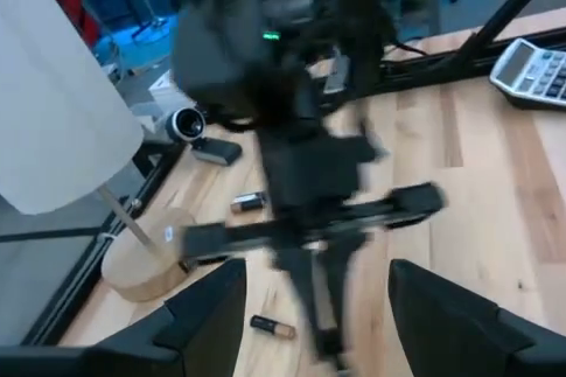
> The dark battery at <249, 202>, left or right of the fingertips, and how much (inches)?
For the dark battery at <249, 202>: 2.5 in left.
> how far forward along the approach axis is the dark battery at <249, 202> relative to the finger tips
(in inches)
Around 16.2 in to go.
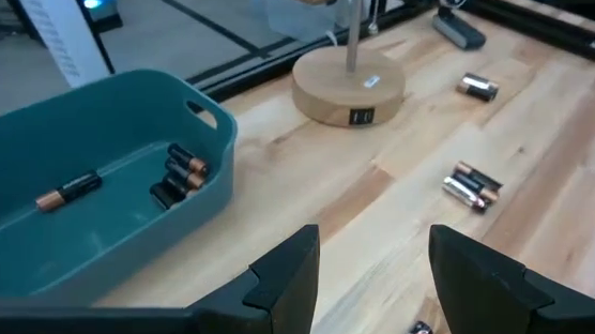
> The black-and-copper Duracell battery at <84, 184>, left or right of the fingertips, and how much (inches)?
For the black-and-copper Duracell battery at <84, 184>: 9.3 in left.
> how far forward along the approach axis is the black-and-copper Duracell battery at <84, 184> relative to the finger tips
(in inches)
Around 7.3 in to go.
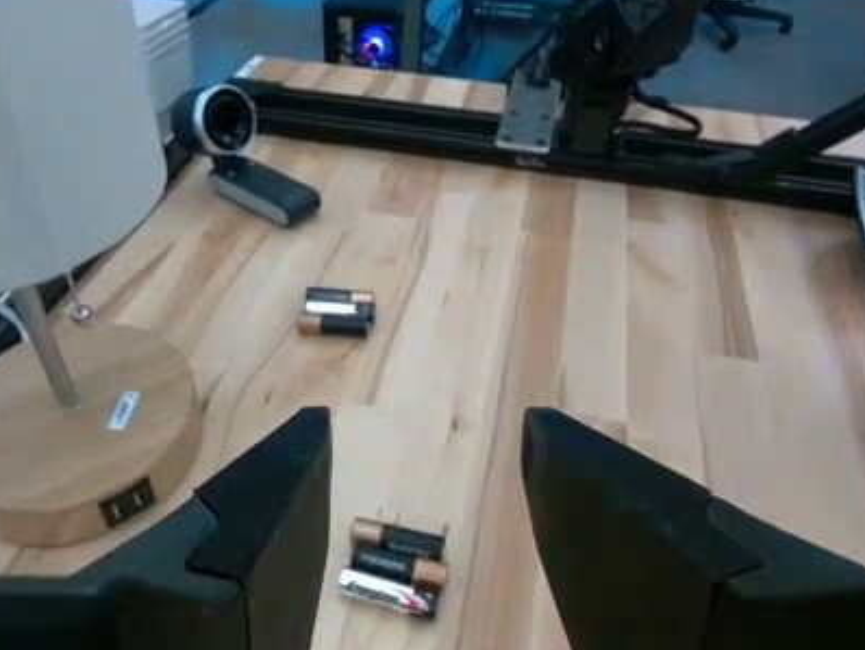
> how far forward along the approach axis is the black-and-copper Duracell battery at <398, 540> relative to the finger tips
(in inches)
Around 7.9 in to go.
